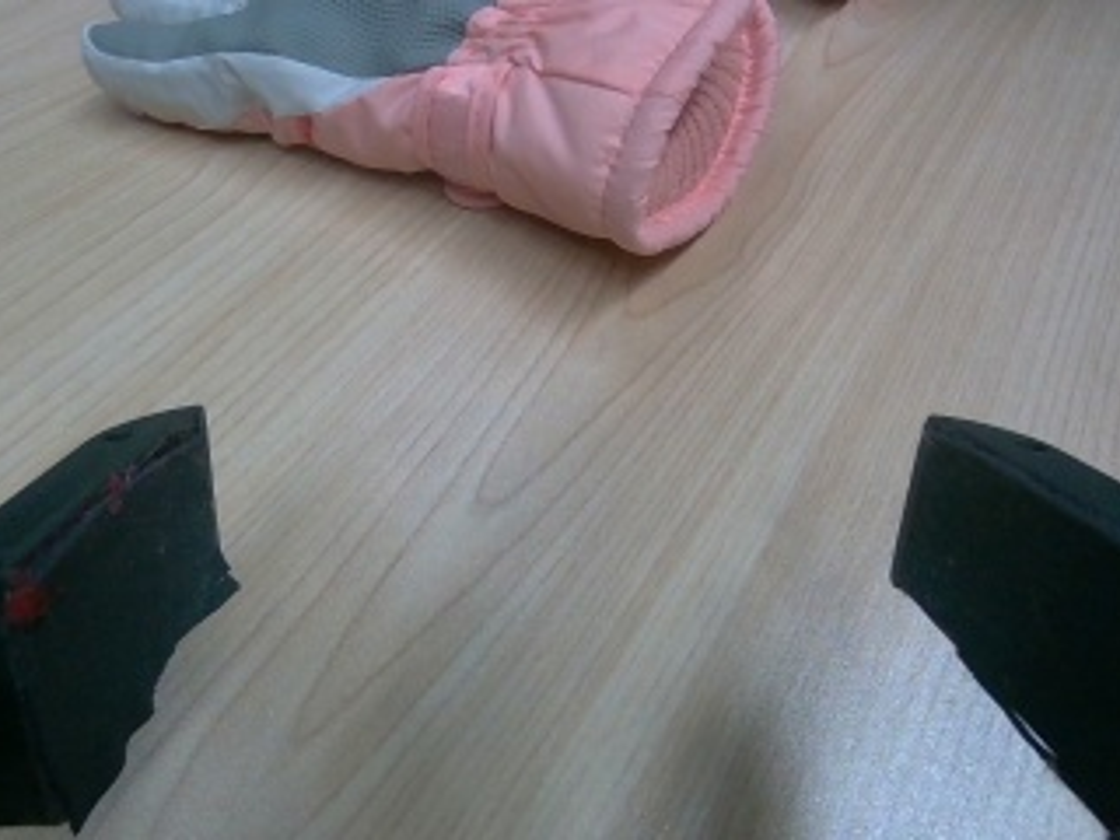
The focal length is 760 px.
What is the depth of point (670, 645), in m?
0.124
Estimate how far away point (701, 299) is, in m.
0.173
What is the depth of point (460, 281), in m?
0.180
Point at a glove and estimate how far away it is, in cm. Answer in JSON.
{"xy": [582, 106], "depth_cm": 16.0}
